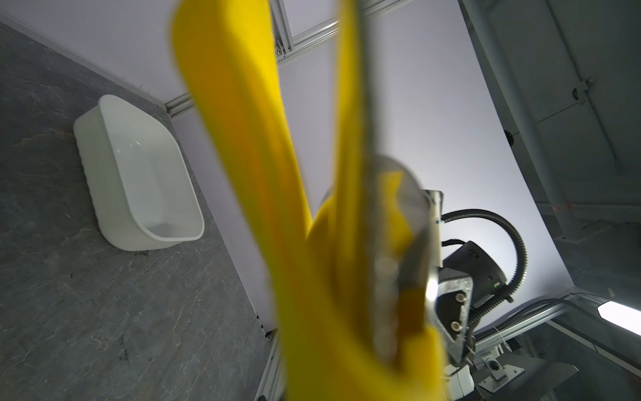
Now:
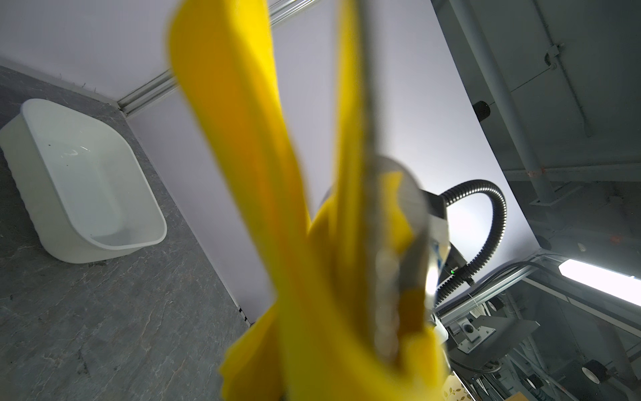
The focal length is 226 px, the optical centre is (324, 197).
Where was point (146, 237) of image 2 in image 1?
[185, 232]
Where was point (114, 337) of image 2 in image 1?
[150, 327]
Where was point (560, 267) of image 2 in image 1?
[599, 308]
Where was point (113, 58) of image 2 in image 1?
[170, 65]
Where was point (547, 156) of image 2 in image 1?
[573, 192]
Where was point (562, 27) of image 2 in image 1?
[591, 64]
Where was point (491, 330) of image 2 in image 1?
[519, 370]
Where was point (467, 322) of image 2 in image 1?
[492, 358]
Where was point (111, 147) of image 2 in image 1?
[161, 144]
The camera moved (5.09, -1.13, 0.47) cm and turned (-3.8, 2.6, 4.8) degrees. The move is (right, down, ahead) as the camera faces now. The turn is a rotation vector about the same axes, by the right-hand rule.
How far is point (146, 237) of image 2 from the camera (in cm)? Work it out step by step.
In image 1: (185, 232)
Lens distortion: small
Corrected for the turn = (185, 232) rotated by (3.8, -2.6, -4.8) degrees = (175, 230)
Shift in x = 175 - 146 = 29 px
Pixels from centre = 175 - 324 = -149 px
Depth = (focal length * move right - pixels from centre * move ahead) / shift = (226 * 5.09 - (-149) * 0.47) / 29 = (1150.34 - (-70.03)) / 29 = 1220.37 / 29 = 42.1 cm
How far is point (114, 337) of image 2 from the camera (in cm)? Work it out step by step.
In image 1: (150, 327)
Lens distortion: small, but non-square pixels can throw off triangulation
Depth ≈ 32.9 cm
